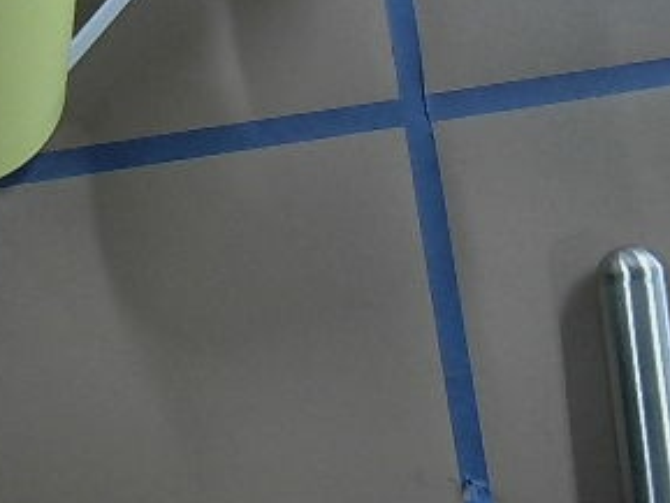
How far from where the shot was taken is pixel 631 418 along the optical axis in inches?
14.16

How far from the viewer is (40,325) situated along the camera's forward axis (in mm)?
371

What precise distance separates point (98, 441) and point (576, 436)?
165 mm

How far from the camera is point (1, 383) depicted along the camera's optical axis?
1.215 ft

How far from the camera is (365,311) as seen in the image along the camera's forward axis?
1.225ft

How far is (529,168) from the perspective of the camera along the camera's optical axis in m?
0.376

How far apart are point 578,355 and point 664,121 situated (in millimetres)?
87

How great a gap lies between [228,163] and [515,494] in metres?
0.152

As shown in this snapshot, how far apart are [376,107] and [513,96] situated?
0.048 m

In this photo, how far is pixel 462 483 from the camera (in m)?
0.372

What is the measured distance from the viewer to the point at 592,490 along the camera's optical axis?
37.2 centimetres

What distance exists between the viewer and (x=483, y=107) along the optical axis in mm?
378

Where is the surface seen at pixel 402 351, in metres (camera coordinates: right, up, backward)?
(0.023, -0.035, -0.373)

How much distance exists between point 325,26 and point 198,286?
0.101 metres

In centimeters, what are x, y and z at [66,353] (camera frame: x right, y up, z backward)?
(-9.2, -3.5, -37.1)

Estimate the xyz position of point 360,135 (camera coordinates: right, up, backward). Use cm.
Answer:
(0.9, 4.0, -37.6)

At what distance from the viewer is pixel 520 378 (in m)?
0.373

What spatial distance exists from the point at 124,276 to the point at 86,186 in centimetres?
3.4
